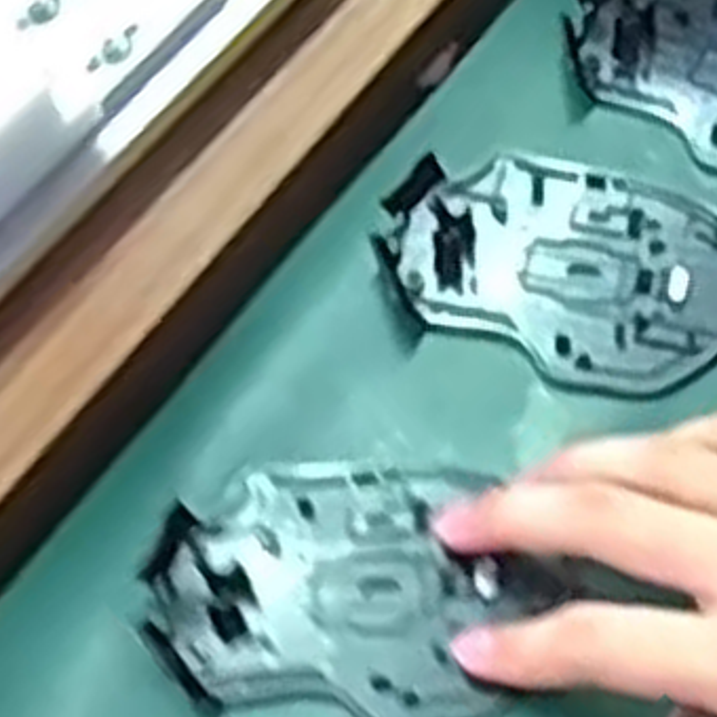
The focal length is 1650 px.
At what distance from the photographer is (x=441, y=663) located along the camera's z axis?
1.493ft

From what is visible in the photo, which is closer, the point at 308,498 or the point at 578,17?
the point at 308,498

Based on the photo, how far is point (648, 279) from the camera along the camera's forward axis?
0.50 metres

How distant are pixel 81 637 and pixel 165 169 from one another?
0.469 feet

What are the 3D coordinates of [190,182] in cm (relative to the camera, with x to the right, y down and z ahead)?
(-5.2, -5.5, 51.4)

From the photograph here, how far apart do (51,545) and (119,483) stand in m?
0.03

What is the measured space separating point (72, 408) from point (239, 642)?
0.08 m

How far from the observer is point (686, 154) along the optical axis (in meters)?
0.53

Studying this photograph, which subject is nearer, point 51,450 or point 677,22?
point 51,450

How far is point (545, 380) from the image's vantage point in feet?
1.62

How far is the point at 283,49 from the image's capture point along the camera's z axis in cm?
54.2

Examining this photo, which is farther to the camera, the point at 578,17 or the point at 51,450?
the point at 578,17

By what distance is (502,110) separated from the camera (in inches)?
21.20

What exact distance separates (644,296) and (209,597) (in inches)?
6.20

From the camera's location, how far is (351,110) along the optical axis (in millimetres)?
536

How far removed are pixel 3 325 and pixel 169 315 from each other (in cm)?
4.8

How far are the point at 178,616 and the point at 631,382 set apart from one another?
14.7 centimetres

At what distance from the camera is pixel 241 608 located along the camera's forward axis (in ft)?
1.53

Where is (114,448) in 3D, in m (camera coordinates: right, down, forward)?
(-0.070, 0.025, 0.487)

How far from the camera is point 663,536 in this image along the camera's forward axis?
0.42 meters

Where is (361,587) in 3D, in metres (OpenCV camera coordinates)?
(0.001, 0.064, 0.470)
